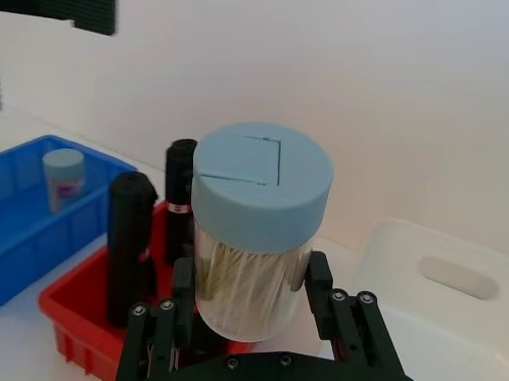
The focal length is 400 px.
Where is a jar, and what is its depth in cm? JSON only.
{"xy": [264, 176], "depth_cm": 12.5}
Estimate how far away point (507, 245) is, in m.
0.458
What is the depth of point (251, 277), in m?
0.135
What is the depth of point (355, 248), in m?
0.559
